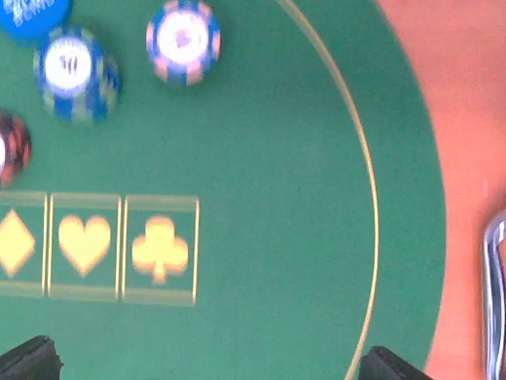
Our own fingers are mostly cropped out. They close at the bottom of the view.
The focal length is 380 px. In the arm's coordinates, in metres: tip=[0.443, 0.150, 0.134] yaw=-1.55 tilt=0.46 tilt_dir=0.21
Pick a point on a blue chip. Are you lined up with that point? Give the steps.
Blue chip: at (26, 17)
Going straight down, the gripper lands at: (232, 288)
Error right in the picture ≈ -0.119 m
Error up in the picture ≈ 0.155 m
Picture right, in the arm's axes = (cos(yaw), sin(yaw)) = (cos(-1.55), sin(-1.55)) = (0.021, -1.000)
Picture up, in the arm's axes = (-sin(yaw), cos(yaw)) = (1.000, 0.021)
Move = error right × picture right + error up × picture up = -0.119 × (0.021, -1.000) + 0.155 × (1.000, 0.021) = (0.153, 0.122) m
Target = tip + move = (0.443, 0.150) + (0.153, 0.122) = (0.596, 0.272) m
Distance to move = √(0.153² + 0.122²) = 0.196 m
Lined up (within 0.02 m)? 0.196 ≥ 0.02, so no
